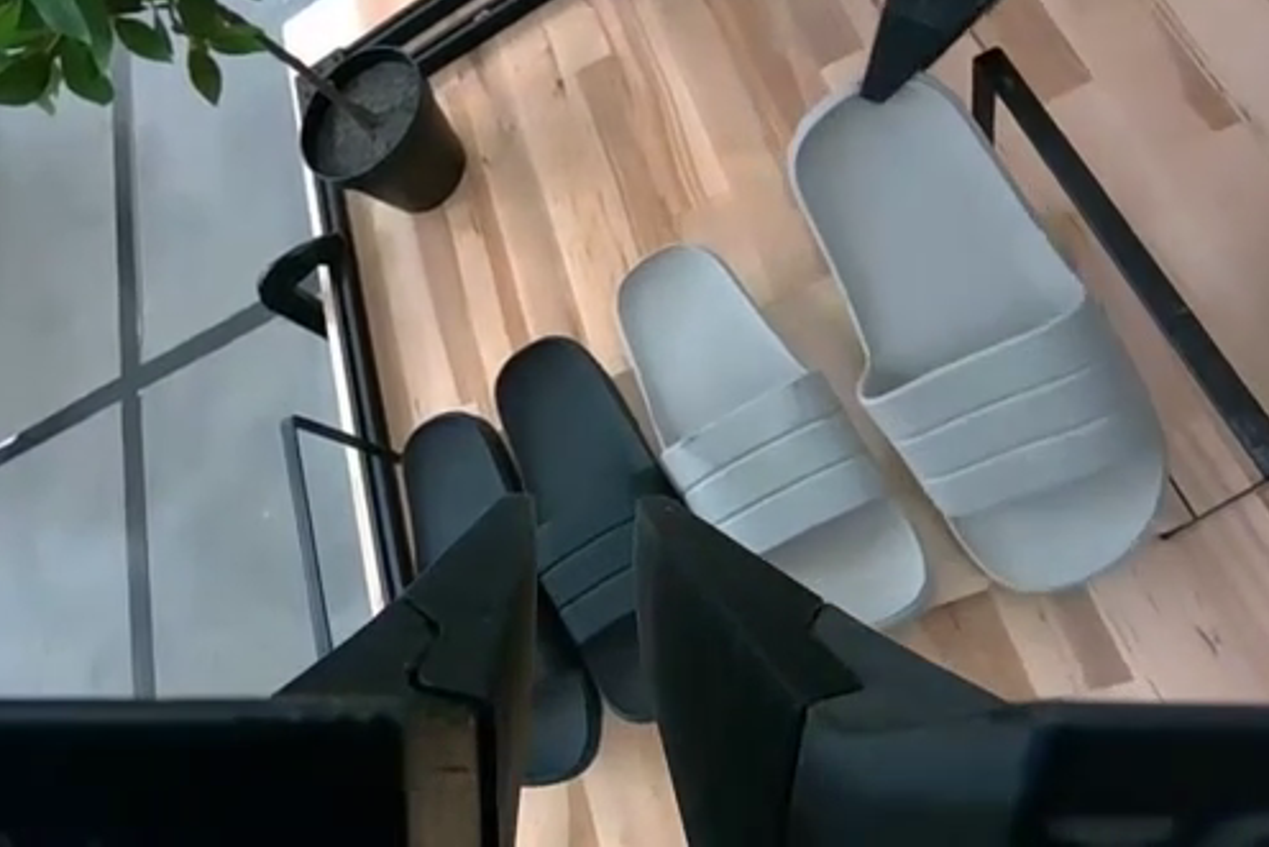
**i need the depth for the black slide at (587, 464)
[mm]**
The depth is 514 millimetres.

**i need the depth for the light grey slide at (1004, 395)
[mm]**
The depth is 357 millimetres.

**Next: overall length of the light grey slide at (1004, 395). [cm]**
Somewhere around 25.3 centimetres.

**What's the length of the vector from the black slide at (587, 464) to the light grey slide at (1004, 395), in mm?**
They're about 235 millimetres apart.

